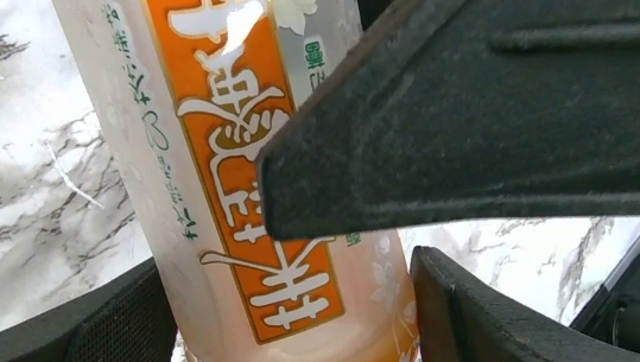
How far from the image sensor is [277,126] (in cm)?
9.3

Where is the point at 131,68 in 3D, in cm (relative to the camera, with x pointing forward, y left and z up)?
(8.8, 3.2, 1.9)

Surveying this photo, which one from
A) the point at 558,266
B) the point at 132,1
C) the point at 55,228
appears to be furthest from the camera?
the point at 558,266

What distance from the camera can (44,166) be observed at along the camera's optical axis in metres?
0.25

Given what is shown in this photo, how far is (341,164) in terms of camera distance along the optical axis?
0.202 feet

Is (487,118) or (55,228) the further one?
(55,228)

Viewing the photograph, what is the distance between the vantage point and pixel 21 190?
0.814ft

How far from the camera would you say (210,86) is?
88 millimetres

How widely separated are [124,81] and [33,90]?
0.652ft

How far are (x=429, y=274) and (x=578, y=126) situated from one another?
6.5cm

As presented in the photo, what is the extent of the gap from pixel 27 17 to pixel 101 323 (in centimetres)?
22.5

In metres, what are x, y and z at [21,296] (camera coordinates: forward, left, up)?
(0.244, 0.143, -0.055)

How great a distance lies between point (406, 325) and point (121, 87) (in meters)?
0.08

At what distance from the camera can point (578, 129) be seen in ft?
0.21

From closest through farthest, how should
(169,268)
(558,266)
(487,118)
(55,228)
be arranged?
(487,118), (169,268), (55,228), (558,266)

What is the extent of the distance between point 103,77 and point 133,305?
0.149ft

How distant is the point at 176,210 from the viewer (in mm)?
98

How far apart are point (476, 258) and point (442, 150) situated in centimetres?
35.2

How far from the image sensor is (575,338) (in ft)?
0.27

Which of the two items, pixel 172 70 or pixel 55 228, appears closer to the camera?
pixel 172 70

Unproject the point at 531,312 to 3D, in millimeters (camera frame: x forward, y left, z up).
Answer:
(95, -40, -25)

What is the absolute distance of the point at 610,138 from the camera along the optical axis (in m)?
0.07
